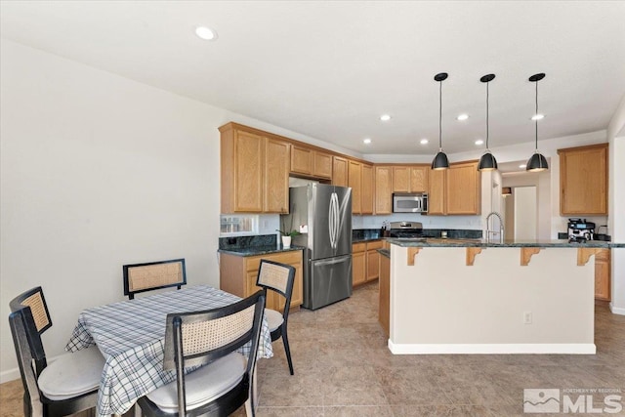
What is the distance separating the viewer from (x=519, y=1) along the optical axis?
1649 millimetres

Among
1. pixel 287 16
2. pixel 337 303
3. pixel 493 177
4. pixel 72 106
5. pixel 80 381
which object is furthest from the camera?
pixel 493 177

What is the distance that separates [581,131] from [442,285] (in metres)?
3.77

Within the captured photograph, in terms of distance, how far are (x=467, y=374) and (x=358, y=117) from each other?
9.88 ft

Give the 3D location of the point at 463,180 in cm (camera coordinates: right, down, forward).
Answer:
(286, -54, 527)

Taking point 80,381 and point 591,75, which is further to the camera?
point 591,75

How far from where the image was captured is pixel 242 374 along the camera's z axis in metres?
1.49

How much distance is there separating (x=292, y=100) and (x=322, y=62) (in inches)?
34.1

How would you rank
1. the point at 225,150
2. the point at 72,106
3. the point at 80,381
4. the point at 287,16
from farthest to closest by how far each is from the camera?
1. the point at 225,150
2. the point at 72,106
3. the point at 287,16
4. the point at 80,381

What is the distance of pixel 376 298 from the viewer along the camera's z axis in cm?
442

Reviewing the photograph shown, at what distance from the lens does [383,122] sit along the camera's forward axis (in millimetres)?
3881

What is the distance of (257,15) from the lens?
1.80 meters

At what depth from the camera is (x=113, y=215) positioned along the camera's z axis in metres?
2.63

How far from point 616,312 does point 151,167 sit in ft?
19.6

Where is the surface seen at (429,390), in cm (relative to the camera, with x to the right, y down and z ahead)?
(88, 137, 209)

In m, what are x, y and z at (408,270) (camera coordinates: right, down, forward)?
(0.91, 0.58, 2.64)

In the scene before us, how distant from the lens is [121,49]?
222cm

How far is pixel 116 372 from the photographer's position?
1187mm

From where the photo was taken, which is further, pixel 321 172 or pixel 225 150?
pixel 321 172

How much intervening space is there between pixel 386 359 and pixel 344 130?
10.2 ft

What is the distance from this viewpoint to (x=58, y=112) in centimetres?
235

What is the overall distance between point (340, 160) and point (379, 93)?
1.98 m

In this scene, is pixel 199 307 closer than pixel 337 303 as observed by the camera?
Yes
